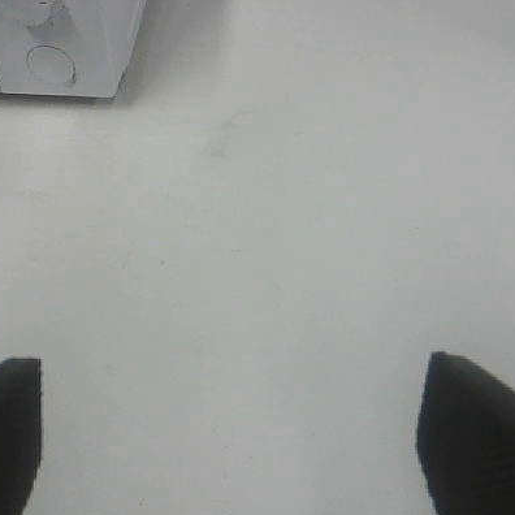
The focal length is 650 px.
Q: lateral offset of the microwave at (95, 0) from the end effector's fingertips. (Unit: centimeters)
left by 8.6
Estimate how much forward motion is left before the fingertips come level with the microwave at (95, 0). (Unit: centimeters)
38.4
